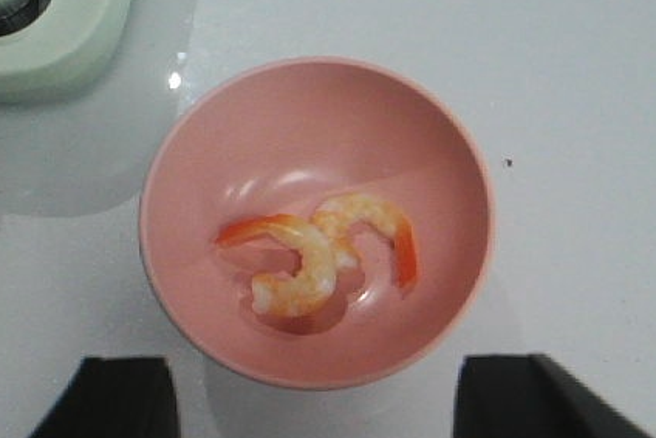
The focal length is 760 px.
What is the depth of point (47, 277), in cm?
34.8
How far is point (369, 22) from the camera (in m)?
0.392
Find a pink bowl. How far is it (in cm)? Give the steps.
Position in the image: (449, 163)
Edge pixels: (194, 345), (435, 104)
Size in the image = sqrt((435 - 194)^2 + (345 - 104)^2) = 341 px
Actual size: about 13.5 cm
Depth = focal length * actual size / size in the image = 760 * 13.5 / 341 = 30.1 cm
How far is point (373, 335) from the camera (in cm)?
31.6
